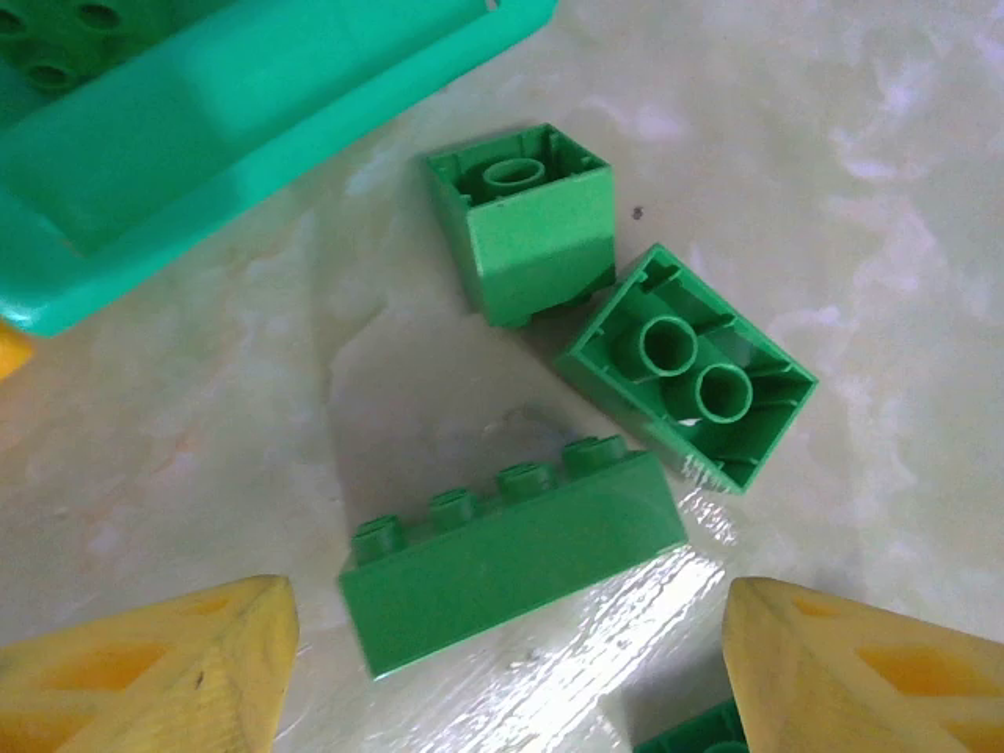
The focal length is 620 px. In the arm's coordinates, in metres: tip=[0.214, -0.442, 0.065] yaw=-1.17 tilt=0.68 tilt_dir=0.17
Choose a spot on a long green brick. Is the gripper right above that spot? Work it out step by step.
Long green brick: at (510, 556)
Where the gripper would land: (491, 552)
Error right in the picture ≈ 0.004 m
Error up in the picture ≈ -0.002 m
Picture right, in the arm's axes = (cos(yaw), sin(yaw)) = (cos(-1.17), sin(-1.17)) = (0.390, -0.921)
Picture up, in the arm's axes = (-sin(yaw), cos(yaw)) = (0.921, 0.390)
Move = error right × picture right + error up × picture up = 0.004 × (0.390, -0.921) + (-0.002) × (0.921, 0.390) = (0.000, -0.004) m
Target = tip + move = (0.214, -0.442) + (0.000, -0.004) = (0.214, -0.446) m
Length of the move = √(0.000² + (-0.004)²) = 0.004 m
Lined up (within 0.02 m)? 0.004 < 0.02, so yes
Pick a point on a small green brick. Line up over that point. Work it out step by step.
Small green brick: at (526, 220)
Where the gripper would land: (491, 552)
Error right in the picture ≈ 0.006 m
Error up in the picture ≈ 0.064 m
Picture right, in the arm's axes = (cos(yaw), sin(yaw)) = (cos(-1.17), sin(-1.17)) = (0.390, -0.921)
Picture up, in the arm's axes = (-sin(yaw), cos(yaw)) = (0.921, 0.390)
Move = error right × picture right + error up × picture up = 0.006 × (0.390, -0.921) + 0.064 × (0.921, 0.390) = (0.061, 0.019) m
Target = tip + move = (0.214, -0.442) + (0.061, 0.019) = (0.275, -0.423) m
Length of the move = √(0.061² + 0.019²) = 0.064 m
Lined up already (within 0.02 m)? 0.064 ≥ 0.02, so no
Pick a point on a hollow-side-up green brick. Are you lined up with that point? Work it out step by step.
Hollow-side-up green brick: at (691, 369)
Where the gripper would land: (491, 552)
Error right in the picture ≈ 0.046 m
Error up in the picture ≈ 0.037 m
Picture right, in the arm's axes = (cos(yaw), sin(yaw)) = (cos(-1.17), sin(-1.17)) = (0.390, -0.921)
Picture up, in the arm's axes = (-sin(yaw), cos(yaw)) = (0.921, 0.390)
Move = error right × picture right + error up × picture up = 0.046 × (0.390, -0.921) + 0.037 × (0.921, 0.390) = (0.052, -0.028) m
Target = tip + move = (0.214, -0.442) + (0.052, -0.028) = (0.266, -0.470) m
Length of the move = √(0.052² + (-0.028)²) = 0.059 m
Lined up (within 0.02 m)? 0.059 ≥ 0.02, so no
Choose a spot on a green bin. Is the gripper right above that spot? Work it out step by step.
Green bin: at (204, 126)
Where the gripper would land: (491, 552)
Error right in the picture ≈ -0.052 m
Error up in the picture ≈ 0.072 m
Picture right, in the arm's axes = (cos(yaw), sin(yaw)) = (cos(-1.17), sin(-1.17)) = (0.390, -0.921)
Picture up, in the arm's axes = (-sin(yaw), cos(yaw)) = (0.921, 0.390)
Move = error right × picture right + error up × picture up = -0.052 × (0.390, -0.921) + 0.072 × (0.921, 0.390) = (0.046, 0.076) m
Target = tip + move = (0.214, -0.442) + (0.046, 0.076) = (0.260, -0.366) m
Length of the move = √(0.046² + 0.076²) = 0.089 m
Lined up (within 0.02 m)? 0.089 ≥ 0.02, so no
